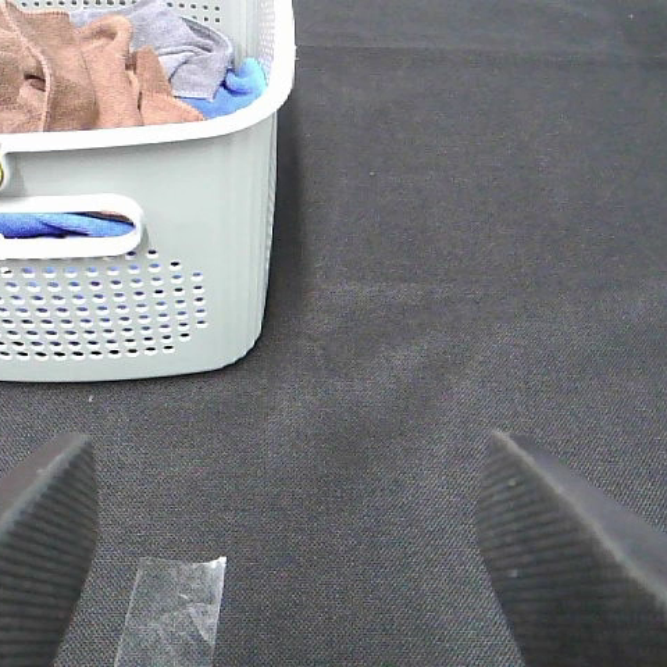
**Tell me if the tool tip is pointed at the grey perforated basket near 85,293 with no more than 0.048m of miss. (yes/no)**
no

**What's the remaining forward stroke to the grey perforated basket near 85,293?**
The grey perforated basket near 85,293: 23.2cm.

